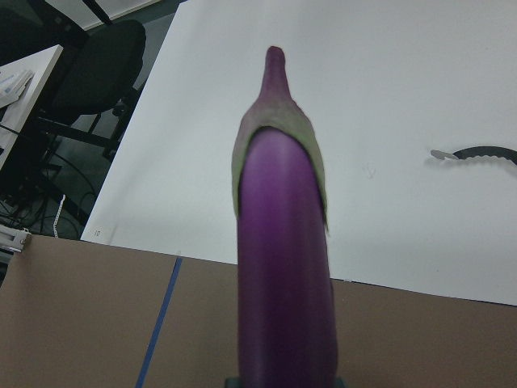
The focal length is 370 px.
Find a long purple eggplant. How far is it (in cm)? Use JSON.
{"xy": [287, 345], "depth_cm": 10.5}
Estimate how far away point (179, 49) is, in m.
0.901
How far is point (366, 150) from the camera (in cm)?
53.4
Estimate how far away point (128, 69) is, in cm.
169.0
